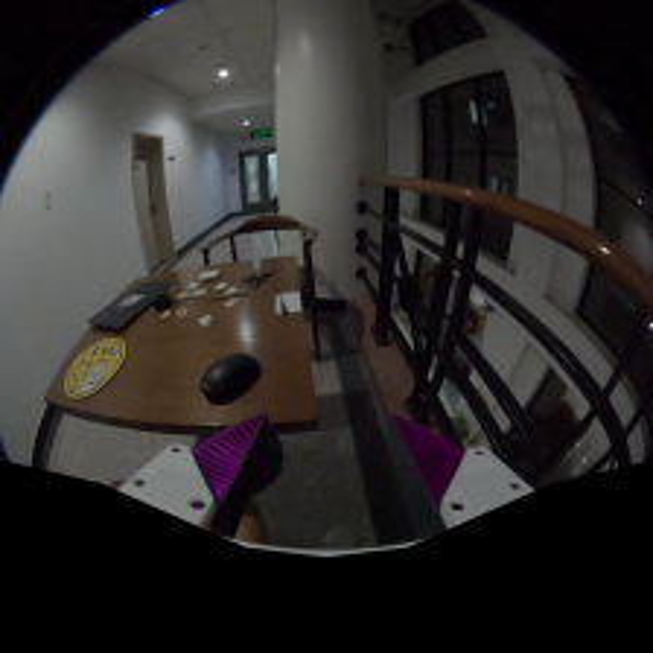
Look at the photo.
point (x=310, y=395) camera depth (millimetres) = 375
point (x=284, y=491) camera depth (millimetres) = 909
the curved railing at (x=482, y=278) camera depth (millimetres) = 538
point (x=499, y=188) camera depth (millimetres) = 3046
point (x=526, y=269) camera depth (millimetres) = 2670
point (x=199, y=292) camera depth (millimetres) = 690
